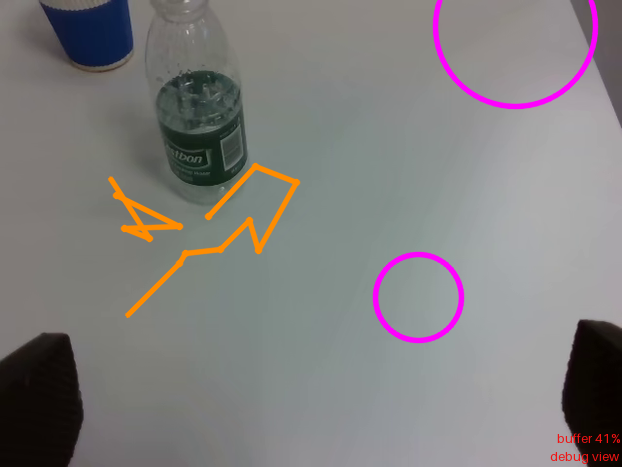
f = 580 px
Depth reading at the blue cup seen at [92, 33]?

About 50 cm

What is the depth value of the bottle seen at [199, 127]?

About 38 cm

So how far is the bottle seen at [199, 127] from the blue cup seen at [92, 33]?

About 19 cm

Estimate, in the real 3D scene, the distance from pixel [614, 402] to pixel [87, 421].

About 31 cm

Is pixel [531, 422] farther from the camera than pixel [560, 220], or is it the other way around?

Pixel [560, 220]

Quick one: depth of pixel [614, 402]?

About 11 cm

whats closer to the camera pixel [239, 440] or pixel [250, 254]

Pixel [239, 440]

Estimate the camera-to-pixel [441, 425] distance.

About 35 cm

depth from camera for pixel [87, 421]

About 35 cm

